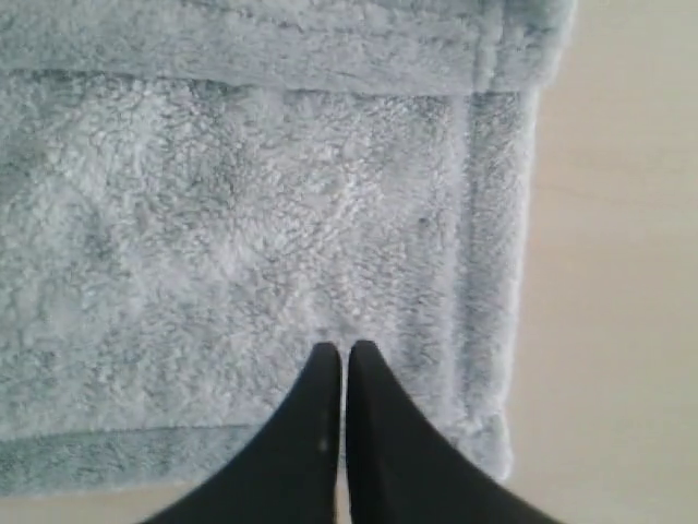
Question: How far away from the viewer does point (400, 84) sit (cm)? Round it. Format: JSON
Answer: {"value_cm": 16}

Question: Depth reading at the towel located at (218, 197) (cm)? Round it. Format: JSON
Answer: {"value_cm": 17}

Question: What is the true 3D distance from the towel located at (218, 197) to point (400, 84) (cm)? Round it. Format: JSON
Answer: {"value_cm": 6}

